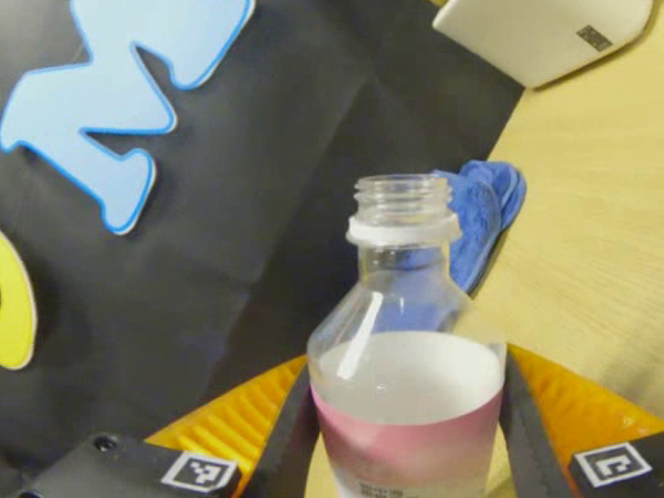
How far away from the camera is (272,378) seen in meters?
0.134

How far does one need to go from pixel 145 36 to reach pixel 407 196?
508mm

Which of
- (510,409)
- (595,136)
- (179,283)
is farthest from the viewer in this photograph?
(179,283)

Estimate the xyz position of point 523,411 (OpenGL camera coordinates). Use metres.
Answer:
(0.050, -0.054, -0.099)

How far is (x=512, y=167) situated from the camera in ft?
1.330

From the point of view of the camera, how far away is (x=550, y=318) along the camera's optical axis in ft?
0.899

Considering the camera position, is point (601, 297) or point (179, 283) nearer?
point (601, 297)

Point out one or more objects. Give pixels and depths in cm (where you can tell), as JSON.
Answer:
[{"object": "blue coaster", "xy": [486, 213], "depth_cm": 38.6}, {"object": "uncapped clear water bottle", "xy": [409, 427]}]

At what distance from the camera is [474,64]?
1.541 feet

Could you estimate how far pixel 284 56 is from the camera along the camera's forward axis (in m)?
0.456

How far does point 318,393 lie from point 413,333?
0.121 ft

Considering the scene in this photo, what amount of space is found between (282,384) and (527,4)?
374mm

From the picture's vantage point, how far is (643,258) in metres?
0.208

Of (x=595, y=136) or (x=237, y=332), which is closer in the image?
(x=595, y=136)

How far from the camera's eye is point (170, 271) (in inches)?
20.63

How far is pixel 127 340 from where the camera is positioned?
1.812ft

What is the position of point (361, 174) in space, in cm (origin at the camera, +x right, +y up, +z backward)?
(3.5, 10.4, -50.1)

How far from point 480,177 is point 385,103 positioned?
0.526ft
